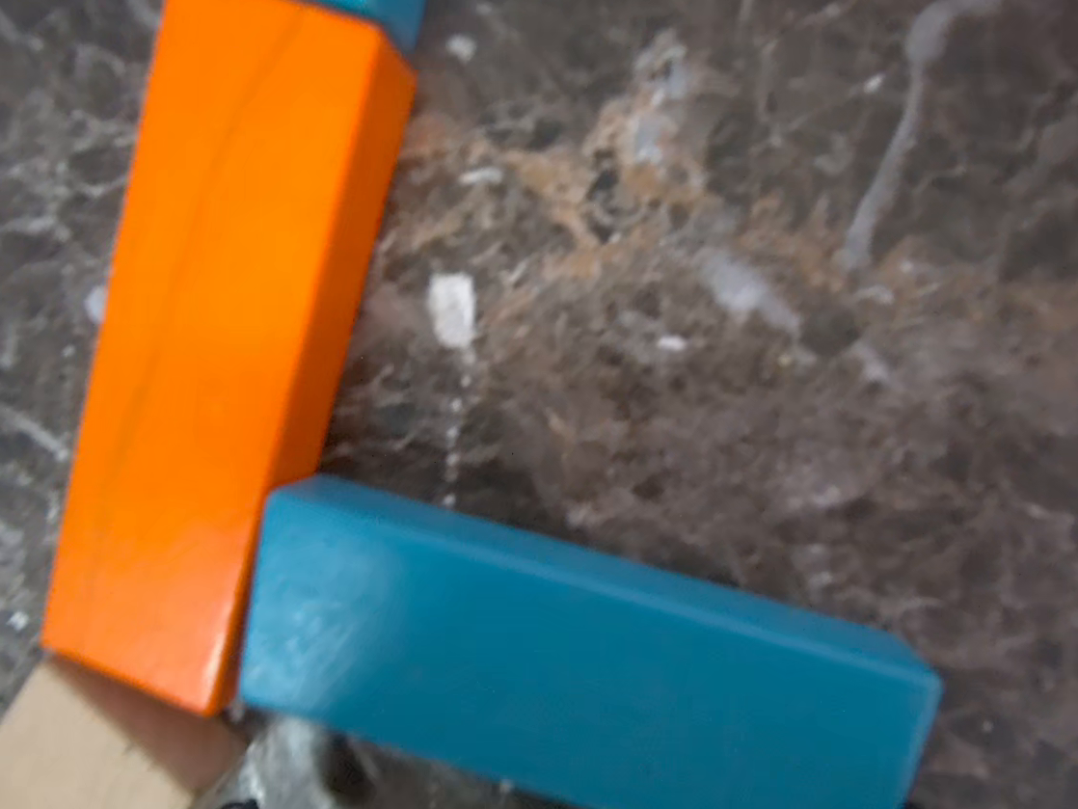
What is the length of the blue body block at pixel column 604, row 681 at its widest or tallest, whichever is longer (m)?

around 0.088 meters

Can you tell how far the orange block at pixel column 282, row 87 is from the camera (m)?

Depth: 0.080 meters.

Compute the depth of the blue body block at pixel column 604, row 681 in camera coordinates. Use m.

Close to 0.082 meters.

